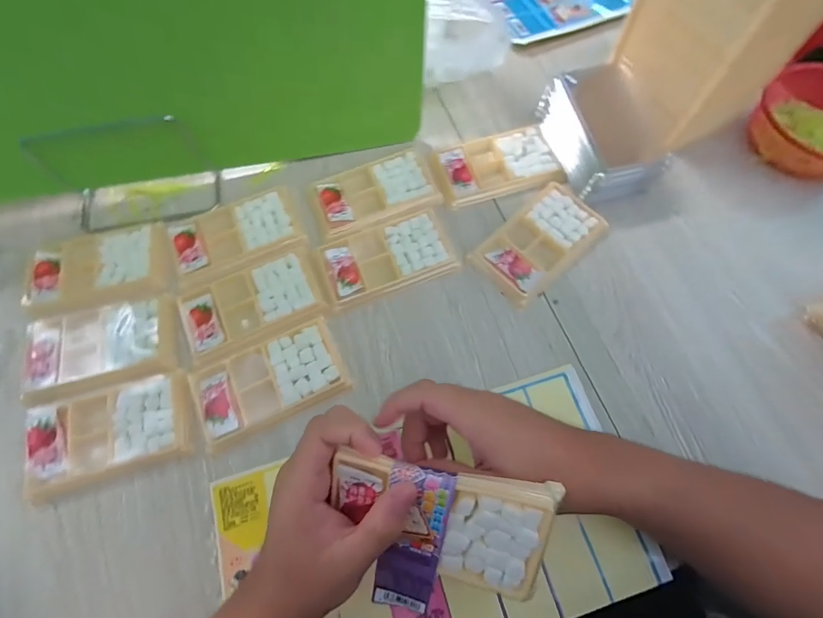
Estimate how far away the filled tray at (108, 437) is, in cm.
33.3
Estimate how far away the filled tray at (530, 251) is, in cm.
39.5
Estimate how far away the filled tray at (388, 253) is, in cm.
38.5
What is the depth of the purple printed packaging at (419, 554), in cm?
23.2
